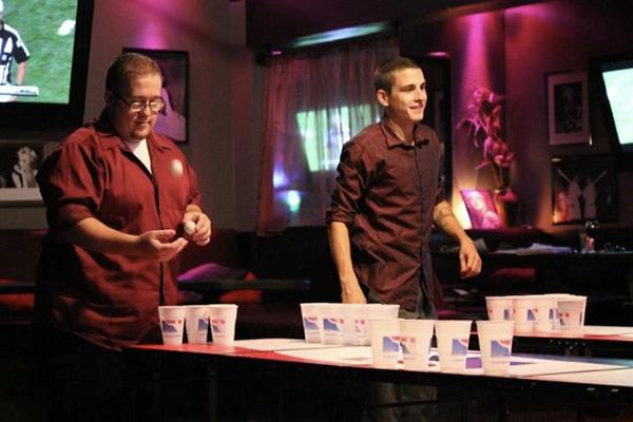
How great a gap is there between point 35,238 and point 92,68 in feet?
4.86

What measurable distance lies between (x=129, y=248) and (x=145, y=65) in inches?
25.8

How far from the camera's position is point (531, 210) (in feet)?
35.2

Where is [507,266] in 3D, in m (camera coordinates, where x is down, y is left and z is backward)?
(0.41, -1.43, -8.87)

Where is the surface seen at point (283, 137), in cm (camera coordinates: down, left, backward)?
(-60, 27, -966)

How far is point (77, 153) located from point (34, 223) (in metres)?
5.04

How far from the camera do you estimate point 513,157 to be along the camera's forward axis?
35.5ft

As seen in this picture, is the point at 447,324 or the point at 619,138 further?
the point at 619,138

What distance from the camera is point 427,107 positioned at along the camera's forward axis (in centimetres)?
991

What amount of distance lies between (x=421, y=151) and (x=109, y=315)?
5.25ft

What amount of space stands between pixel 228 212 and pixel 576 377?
7465 mm

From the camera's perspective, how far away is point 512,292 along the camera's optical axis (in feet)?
29.2

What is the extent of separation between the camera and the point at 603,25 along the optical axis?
1019 centimetres

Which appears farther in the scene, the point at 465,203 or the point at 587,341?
the point at 465,203

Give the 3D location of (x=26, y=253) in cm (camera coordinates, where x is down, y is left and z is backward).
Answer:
(31, 207, -848)

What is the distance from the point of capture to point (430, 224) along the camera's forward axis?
4852mm

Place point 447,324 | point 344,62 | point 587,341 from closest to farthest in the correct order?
point 447,324
point 587,341
point 344,62

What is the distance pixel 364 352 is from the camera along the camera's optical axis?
3.45m

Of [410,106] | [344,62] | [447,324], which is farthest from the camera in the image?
[344,62]

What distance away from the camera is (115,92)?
388cm

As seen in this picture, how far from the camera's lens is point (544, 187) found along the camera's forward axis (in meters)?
10.6

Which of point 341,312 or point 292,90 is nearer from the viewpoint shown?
point 341,312

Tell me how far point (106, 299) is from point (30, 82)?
5097 millimetres
